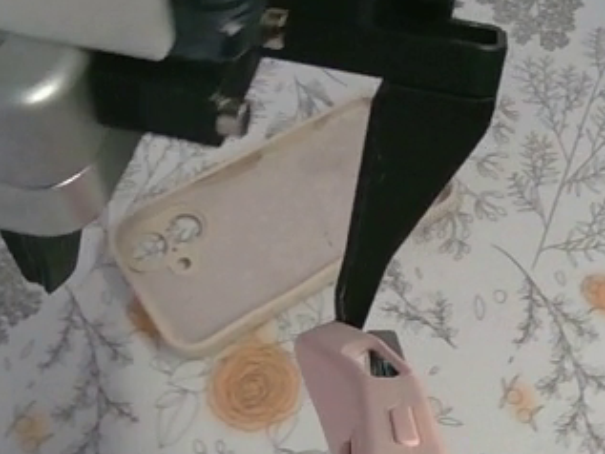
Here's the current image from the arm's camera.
Quick check: how far is the surface at <48, 151> from the surface at <361, 283>? -> About 3.9 inches.
Quick check: how far is the surface at <359, 250> from the surface at <111, 439>? -> About 7.9 inches.
Quick check: how far is the surface at <554, 180> from the surface at <512, 121>? -> About 1.5 inches.
the surface at <361, 283> or the surface at <48, 151> nearer to camera -> The surface at <48, 151>.
